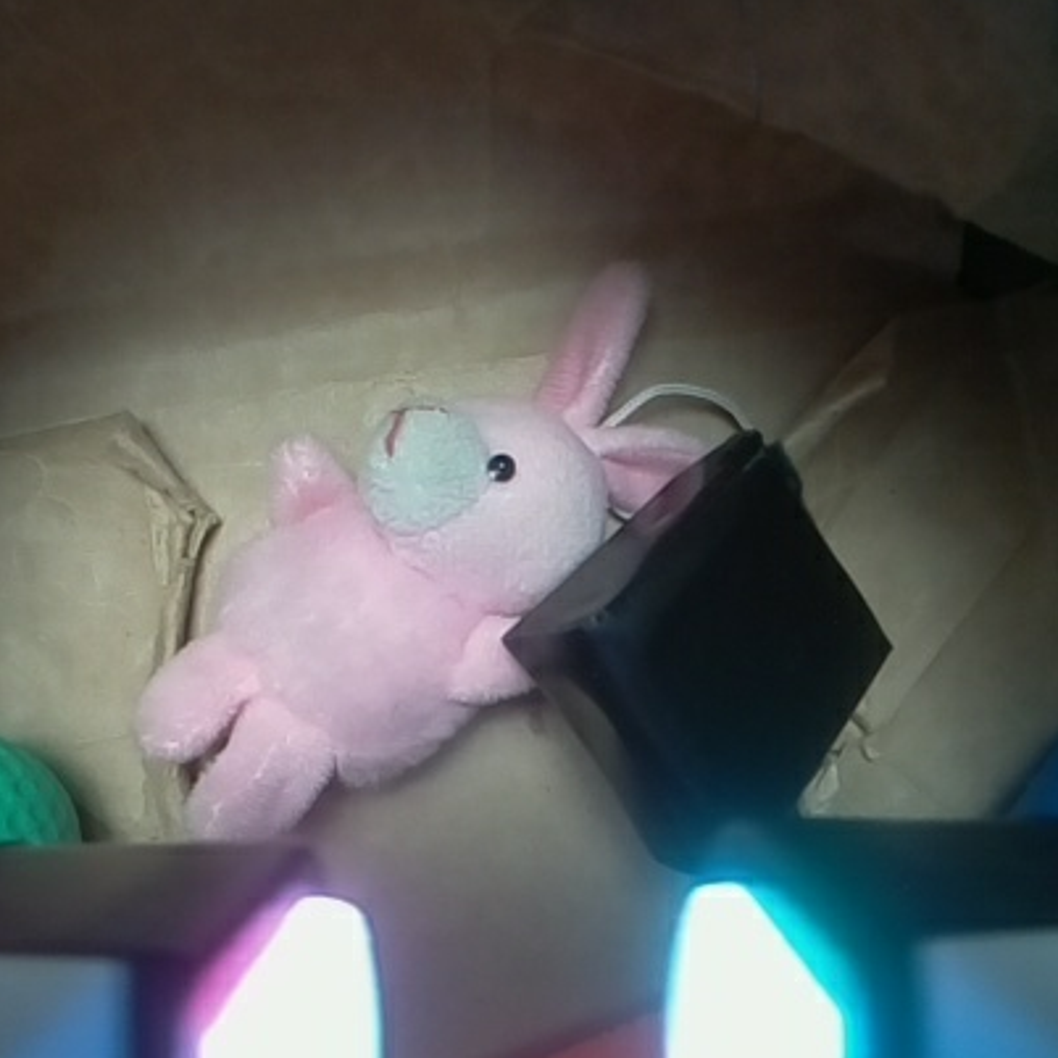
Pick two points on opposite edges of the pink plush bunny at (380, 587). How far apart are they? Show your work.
True size ≈ 9.6 cm
Opposite edges: (140, 718), (670, 431)
Apparent size = √((670 − 140)² + (718 − 431)²) = 603 px
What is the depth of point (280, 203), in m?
0.144
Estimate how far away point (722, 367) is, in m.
0.155
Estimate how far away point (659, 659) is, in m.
0.112
